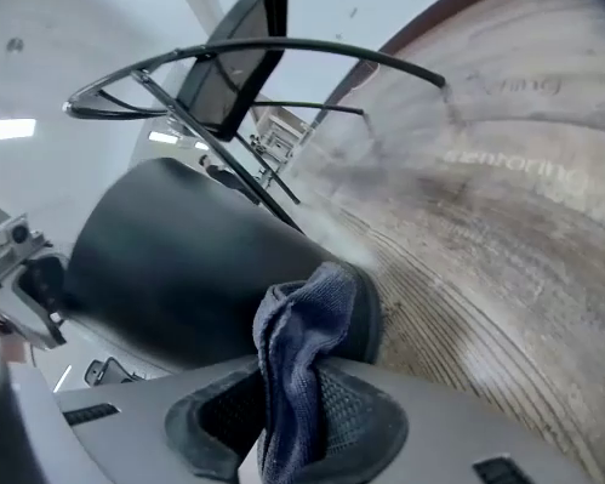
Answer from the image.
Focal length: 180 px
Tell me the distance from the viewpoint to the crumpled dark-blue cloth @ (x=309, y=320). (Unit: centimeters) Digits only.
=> 9.0
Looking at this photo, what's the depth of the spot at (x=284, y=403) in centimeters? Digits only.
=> 7.0
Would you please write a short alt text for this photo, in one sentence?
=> A gripper holds a dark blue cloth in front of a black cylindrical container, with a black wire rack and a wood-patterned surface nearby.
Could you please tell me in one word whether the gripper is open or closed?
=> Closed
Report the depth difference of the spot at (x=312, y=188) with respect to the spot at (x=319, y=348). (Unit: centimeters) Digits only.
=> 63.2
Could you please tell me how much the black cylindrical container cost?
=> I'm afraid the photo doesn't show what the container cost, so I can't tell.
